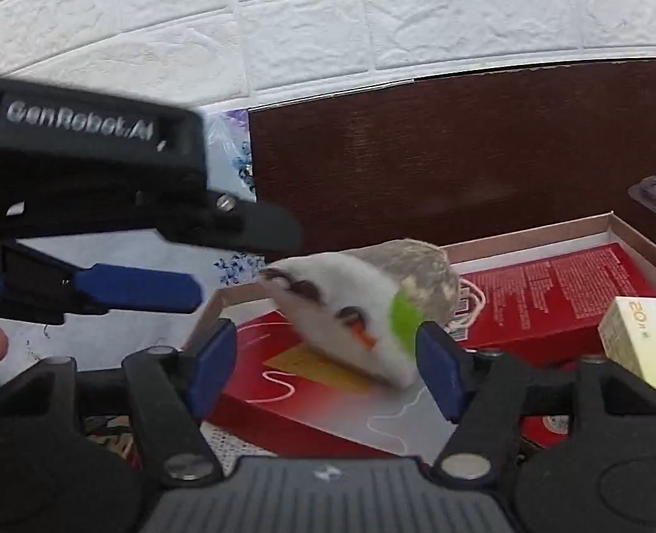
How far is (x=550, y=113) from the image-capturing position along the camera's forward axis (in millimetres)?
325

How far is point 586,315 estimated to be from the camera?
0.217m

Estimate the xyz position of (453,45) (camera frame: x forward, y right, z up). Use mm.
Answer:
(345, 103, 179)

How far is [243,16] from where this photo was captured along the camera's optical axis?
13.18 inches

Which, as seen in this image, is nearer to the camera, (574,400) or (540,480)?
(540,480)

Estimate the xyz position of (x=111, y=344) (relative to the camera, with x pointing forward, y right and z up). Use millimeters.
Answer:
(401, -201, -76)

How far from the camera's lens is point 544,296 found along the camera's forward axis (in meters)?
0.250

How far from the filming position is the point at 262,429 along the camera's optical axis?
173 millimetres

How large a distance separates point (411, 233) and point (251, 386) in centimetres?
20.6

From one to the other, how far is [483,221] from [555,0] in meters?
0.213

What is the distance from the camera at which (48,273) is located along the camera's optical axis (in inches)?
6.58

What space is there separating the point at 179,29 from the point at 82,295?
26.0cm

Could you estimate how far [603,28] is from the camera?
337 millimetres

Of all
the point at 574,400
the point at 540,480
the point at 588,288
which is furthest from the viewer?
the point at 588,288

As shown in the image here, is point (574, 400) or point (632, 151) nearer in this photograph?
point (574, 400)

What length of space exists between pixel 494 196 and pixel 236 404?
25.8 cm

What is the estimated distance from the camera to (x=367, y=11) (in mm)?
335
